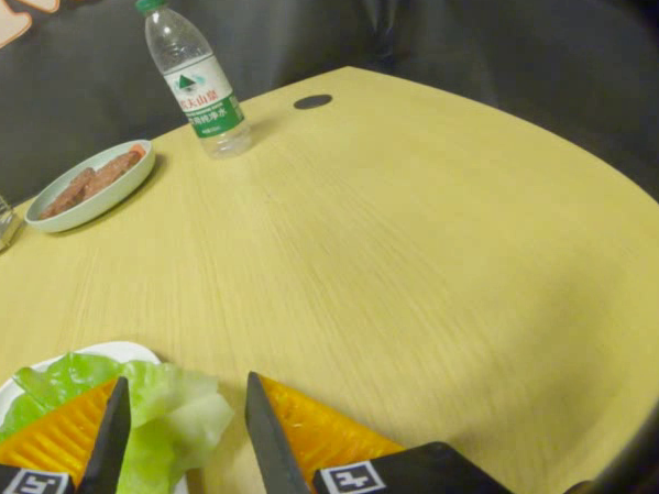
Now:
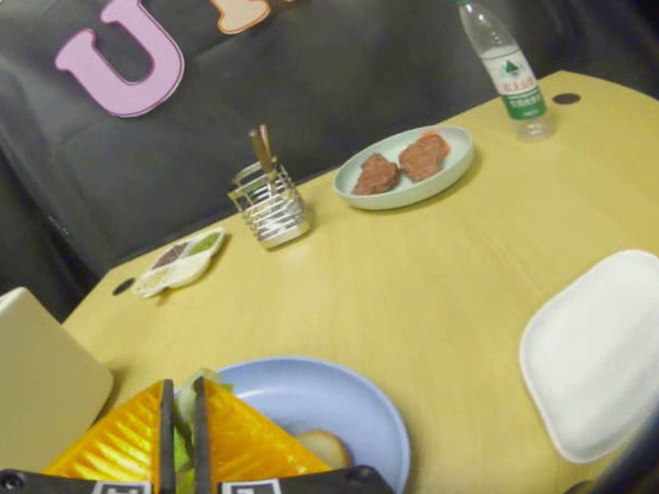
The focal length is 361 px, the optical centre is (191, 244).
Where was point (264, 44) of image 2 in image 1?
[29, 54]
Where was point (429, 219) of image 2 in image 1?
[73, 244]
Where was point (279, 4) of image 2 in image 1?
[43, 16]
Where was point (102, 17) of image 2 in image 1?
out of view
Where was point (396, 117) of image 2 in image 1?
[148, 119]
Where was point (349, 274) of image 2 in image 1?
[0, 294]
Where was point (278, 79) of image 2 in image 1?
[31, 89]
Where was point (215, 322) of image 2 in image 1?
out of view
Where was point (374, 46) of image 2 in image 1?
[125, 51]
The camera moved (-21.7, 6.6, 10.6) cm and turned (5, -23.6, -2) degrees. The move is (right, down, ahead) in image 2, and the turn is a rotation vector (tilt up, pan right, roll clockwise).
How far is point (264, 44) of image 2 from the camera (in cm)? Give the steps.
Match in image 1: (29, 54)
Lens distortion: too large to triangulate
Depth ~ 62.9 cm
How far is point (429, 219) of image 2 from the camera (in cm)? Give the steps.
Match in image 1: (73, 244)
Lens distortion: too large to triangulate
Depth ~ 32.4 cm
